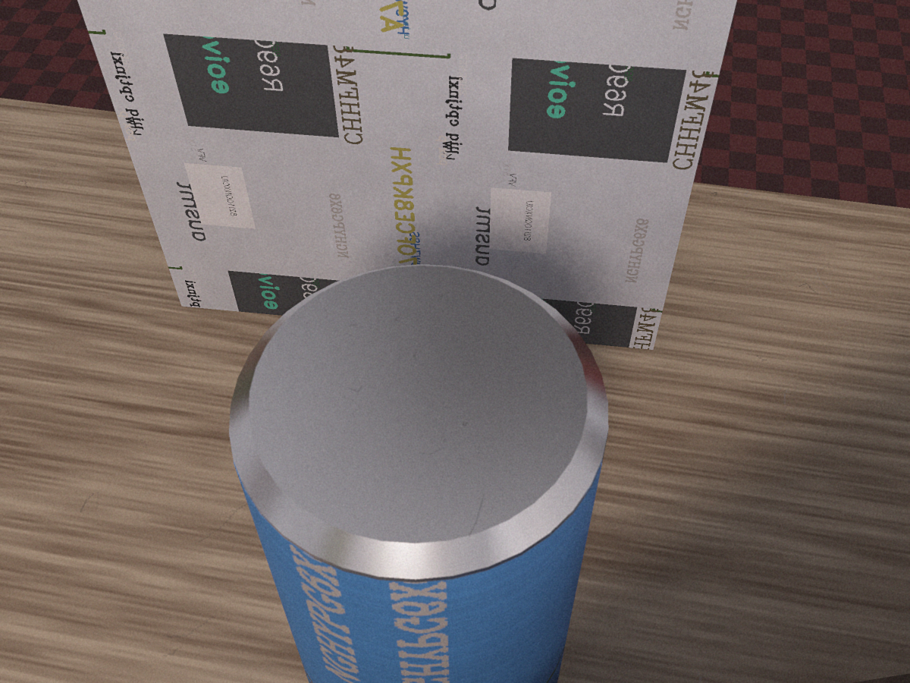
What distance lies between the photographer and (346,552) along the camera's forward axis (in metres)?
0.156

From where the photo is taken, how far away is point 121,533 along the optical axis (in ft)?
0.962

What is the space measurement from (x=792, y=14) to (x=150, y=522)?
1719mm

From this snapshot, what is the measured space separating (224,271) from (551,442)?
0.627ft

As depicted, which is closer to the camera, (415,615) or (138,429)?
(415,615)

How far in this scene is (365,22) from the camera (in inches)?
9.74

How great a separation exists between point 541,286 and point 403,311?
137 millimetres

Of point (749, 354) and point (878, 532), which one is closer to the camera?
point (878, 532)

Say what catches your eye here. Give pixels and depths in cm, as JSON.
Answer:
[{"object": "can", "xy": [422, 475], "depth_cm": 16.2}]

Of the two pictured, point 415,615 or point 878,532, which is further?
point 878,532

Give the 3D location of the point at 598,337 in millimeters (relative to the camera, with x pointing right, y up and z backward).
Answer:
(47, 1, -331)

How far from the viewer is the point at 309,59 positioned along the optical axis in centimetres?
25.8

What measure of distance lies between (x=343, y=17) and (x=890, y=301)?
21.4 centimetres

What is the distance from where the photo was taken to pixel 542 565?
0.168m

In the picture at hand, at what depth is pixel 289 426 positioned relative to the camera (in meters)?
0.168

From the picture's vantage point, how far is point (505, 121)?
266 mm

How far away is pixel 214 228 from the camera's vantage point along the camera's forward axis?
0.313m

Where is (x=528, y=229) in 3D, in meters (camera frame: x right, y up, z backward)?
(0.022, 0.033, -0.296)
